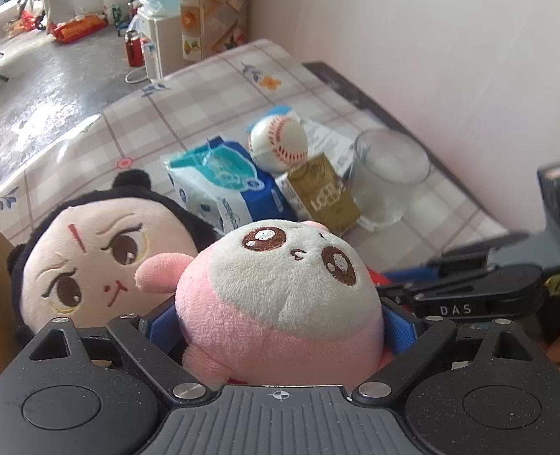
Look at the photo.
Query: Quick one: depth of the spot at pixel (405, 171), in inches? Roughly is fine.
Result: 10 inches or so.
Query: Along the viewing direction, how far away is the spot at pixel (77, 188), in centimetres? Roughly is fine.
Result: About 31 centimetres.
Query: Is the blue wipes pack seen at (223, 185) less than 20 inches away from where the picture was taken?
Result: Yes
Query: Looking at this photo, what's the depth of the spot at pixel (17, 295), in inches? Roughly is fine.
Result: 6 inches from the camera.
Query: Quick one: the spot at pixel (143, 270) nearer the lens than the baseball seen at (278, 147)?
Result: Yes
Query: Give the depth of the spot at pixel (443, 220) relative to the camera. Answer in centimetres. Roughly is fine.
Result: It's about 32 centimetres away.
